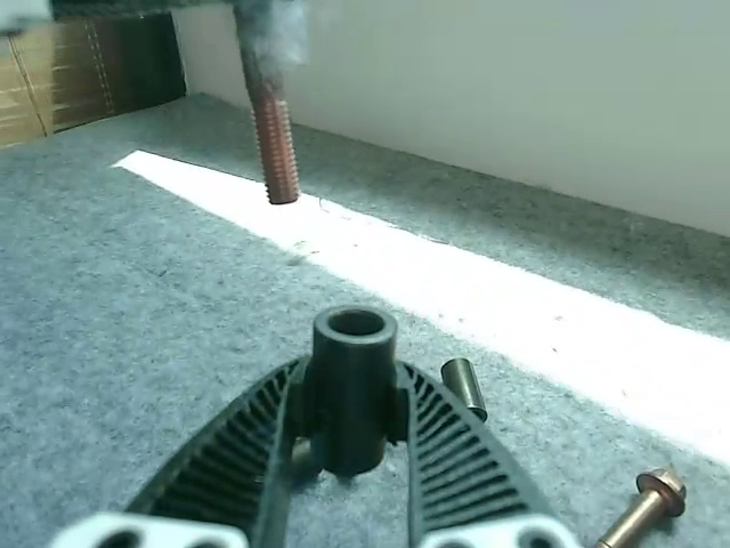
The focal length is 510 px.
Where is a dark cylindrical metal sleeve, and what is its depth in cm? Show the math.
Location: (350, 370)
Edges: (348, 476), (351, 307)
Size in the image = √((351 − 348)² + (476 − 307)²) = 169 px
Physical size ≈ 3.8 cm
Distance from the camera = focal length × physical size / size in the image = 510 × 3.8 / 169 = 11.5 cm
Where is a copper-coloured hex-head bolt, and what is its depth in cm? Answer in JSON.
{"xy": [663, 491], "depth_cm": 21.6}
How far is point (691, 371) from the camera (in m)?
0.29
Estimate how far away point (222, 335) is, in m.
0.32
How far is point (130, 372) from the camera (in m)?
0.29
